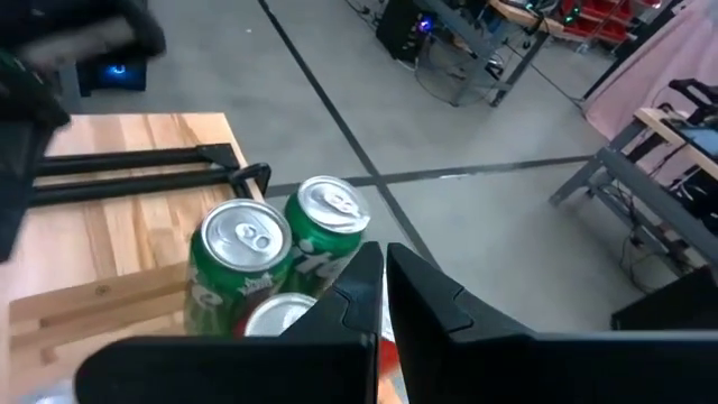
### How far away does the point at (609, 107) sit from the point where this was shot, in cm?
I'd estimate 387.7 cm.

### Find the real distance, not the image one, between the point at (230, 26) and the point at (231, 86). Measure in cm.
Best guess: 78.4 cm.

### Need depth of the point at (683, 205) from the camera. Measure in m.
Approximately 2.050 m.

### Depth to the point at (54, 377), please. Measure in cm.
Looks like 24.2 cm.

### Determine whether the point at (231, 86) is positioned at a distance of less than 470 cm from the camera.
Yes.

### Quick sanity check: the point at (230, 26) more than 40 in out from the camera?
Yes.

